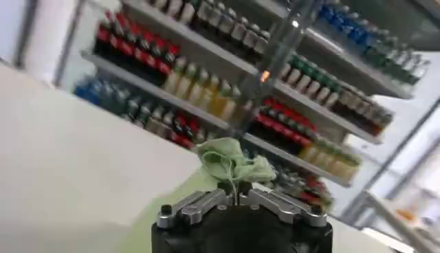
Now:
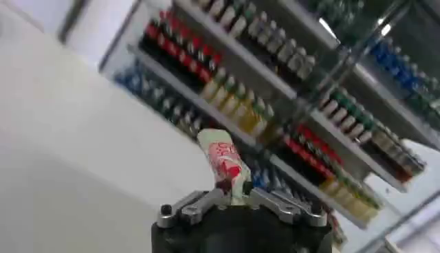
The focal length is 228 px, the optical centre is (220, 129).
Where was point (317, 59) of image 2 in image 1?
[270, 31]
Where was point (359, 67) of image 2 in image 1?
[312, 31]
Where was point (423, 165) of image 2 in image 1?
[390, 115]
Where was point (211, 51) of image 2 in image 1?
[166, 43]
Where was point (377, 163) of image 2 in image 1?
[348, 121]
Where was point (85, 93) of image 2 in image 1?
[13, 99]
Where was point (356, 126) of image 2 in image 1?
[322, 90]
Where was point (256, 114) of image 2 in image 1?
[223, 97]
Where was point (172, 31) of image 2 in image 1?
[123, 30]
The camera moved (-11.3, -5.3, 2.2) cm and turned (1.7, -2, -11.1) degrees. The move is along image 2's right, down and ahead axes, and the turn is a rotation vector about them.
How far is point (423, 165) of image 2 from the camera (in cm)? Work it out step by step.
In image 1: (390, 115)
Lens distortion: small
Corrected for the turn = (390, 115) rotated by (-1.7, 2, 11.1) degrees = (402, 156)
Parallax in x = 402 - 423 = -21 px
Pixels from centre = 402 - 220 = 182 px
Depth = (focal length * move right - pixels from centre * move ahead) / parallax = (228 * (-11.3) - 182 * 2.2) / (-21) = (-2576.4 - 400.4) / (-21) = -2976.8 / (-21) = 141.8 cm
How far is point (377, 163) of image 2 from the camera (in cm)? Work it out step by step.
In image 1: (348, 121)
Lens distortion: small
Corrected for the turn = (348, 121) rotated by (-1.7, 2, 11.1) degrees = (357, 154)
Parallax in x = 357 - 377 = -20 px
Pixels from centre = 357 - 220 = 137 px
Depth = (focal length * move right - pixels from centre * move ahead) / parallax = (228 * (-11.3) - 137 * 2.2) / (-20) = (-2576.4 - 301.4) / (-20) = -2877.8 / (-20) = 143.9 cm
